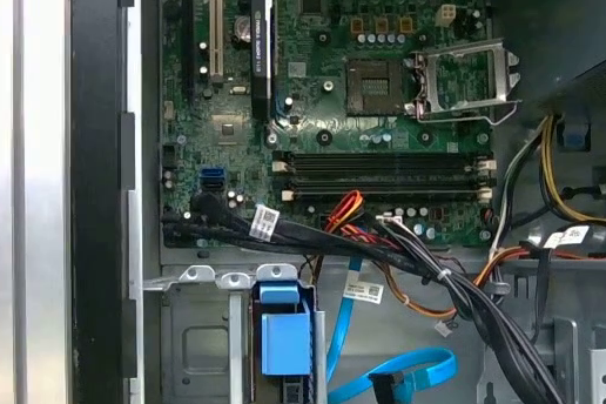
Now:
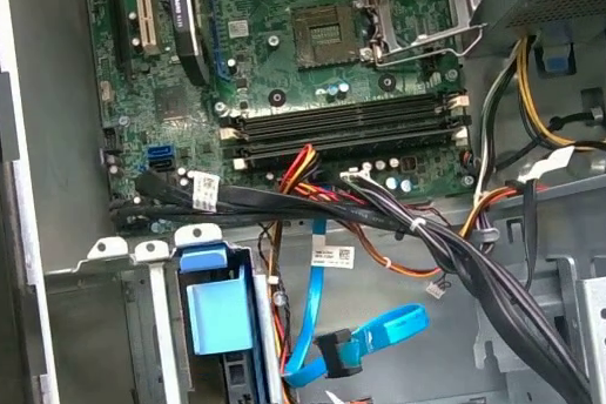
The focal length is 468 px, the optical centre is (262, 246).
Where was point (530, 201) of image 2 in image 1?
[544, 268]
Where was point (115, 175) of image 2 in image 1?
[169, 189]
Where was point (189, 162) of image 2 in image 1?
[237, 186]
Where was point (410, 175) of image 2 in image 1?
[435, 224]
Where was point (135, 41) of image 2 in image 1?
[203, 69]
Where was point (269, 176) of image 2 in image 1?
[310, 209]
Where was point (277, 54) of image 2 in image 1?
[329, 98]
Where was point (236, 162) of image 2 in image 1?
[284, 194]
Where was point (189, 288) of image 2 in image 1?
[264, 317]
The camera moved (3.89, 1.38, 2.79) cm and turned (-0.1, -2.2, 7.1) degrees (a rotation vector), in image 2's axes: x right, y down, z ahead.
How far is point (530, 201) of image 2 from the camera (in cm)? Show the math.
Same point in image 1: (544, 268)
Lens distortion: small
Corrected for the turn = (544, 268) rotated by (0.1, 2.2, -7.1) degrees = (570, 231)
Parallax in x = 570 - 530 = 40 px
Pixels from centre = 570 - 262 = 308 px
Depth = (focal length × move right - pixels from centre × move ahead) / parallax = (468 × 3.89 - 308 × 2.79) / 40 = (1820.52 - 859.32) / 40 = 961.2 / 40 = 24.0 cm
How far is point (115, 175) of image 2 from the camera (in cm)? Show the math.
Same point in image 1: (169, 189)
Lens distortion: small
Corrected for the turn = (169, 189) rotated by (0.1, 2.2, -7.1) degrees = (181, 199)
Parallax in x = 181 - 115 = 66 px
Pixels from centre = 181 - 262 = -81 px
Depth = (focal length × move right - pixels from centre × move ahead) / parallax = (468 × 3.89 - (-81) × 2.79) / 66 = (1820.52 - (-225.99)) / 66 = 2046.51 / 66 = 31.0 cm
